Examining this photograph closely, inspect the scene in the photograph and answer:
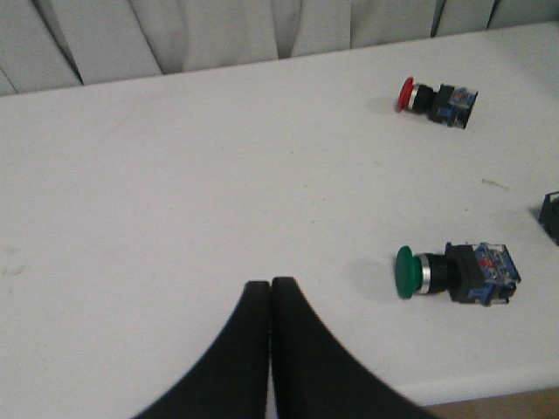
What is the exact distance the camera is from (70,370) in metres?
0.284

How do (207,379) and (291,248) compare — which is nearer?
(207,379)

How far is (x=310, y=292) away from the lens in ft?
1.029

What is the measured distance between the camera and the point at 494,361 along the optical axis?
0.879 ft

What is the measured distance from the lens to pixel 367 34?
58.4 centimetres

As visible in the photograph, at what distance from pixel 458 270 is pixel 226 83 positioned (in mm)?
377

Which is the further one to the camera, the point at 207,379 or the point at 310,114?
the point at 310,114

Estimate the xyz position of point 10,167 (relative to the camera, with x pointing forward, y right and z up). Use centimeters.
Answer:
(46.2, -28.9, 2.5)

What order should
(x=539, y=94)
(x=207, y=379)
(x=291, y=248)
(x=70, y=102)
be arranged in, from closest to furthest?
(x=207, y=379) → (x=291, y=248) → (x=539, y=94) → (x=70, y=102)

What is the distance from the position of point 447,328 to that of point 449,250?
0.172ft

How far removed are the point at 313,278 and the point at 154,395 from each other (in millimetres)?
132

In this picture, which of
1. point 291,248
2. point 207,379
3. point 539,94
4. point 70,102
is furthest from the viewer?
point 70,102

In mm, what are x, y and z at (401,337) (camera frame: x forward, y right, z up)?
(284, 80, -97)

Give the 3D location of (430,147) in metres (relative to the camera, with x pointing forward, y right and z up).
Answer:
(0.429, 0.150, 0.042)

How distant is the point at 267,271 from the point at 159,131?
239mm

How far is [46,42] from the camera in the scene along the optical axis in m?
0.529

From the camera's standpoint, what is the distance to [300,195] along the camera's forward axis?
39.2 cm

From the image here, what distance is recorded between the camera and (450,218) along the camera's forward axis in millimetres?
360

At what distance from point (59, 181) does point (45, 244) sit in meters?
0.088

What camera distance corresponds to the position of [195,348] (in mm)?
288

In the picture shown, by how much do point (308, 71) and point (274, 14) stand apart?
8.2 cm

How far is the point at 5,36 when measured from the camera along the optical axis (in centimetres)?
51.9
